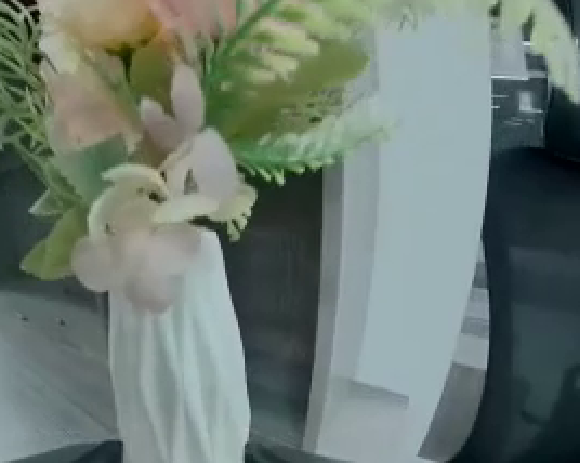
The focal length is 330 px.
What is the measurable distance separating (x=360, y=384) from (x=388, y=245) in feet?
0.53

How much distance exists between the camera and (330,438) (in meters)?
0.29

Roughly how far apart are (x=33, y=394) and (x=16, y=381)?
0.05 meters

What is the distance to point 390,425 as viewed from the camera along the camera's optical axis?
32.0cm

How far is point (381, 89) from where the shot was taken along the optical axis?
0.29 m

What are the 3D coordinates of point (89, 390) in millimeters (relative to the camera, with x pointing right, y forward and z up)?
(-228, 302, -185)

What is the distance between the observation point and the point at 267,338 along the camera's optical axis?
393 mm

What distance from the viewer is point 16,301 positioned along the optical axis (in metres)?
0.51

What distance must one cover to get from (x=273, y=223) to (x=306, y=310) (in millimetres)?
102

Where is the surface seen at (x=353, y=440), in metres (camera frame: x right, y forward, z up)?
(0.075, 0.296, -0.203)

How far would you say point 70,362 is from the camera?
0.34 meters

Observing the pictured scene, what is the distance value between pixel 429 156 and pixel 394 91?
6.1 cm

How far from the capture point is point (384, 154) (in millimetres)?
303

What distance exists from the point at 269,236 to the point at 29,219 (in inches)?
22.09

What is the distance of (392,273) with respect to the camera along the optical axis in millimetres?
324

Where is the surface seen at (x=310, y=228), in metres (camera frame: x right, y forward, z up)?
(0.021, 0.342, 0.003)

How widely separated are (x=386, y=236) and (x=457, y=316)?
0.11 meters

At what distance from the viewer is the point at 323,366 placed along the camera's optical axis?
25.7 centimetres
